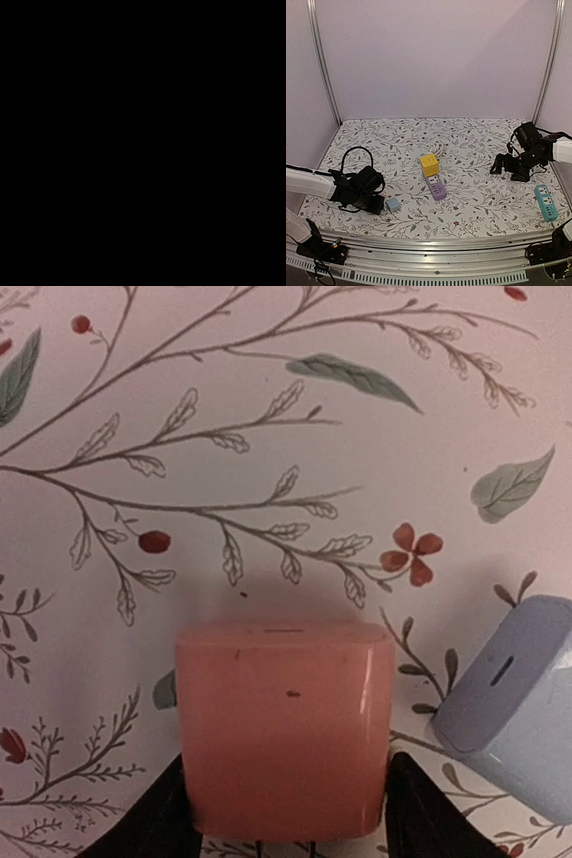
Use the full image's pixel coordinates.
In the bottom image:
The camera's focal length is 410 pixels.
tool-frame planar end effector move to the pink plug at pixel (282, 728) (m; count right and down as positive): [-0.002, -0.030]
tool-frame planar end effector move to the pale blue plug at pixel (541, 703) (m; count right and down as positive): [0.049, -0.033]
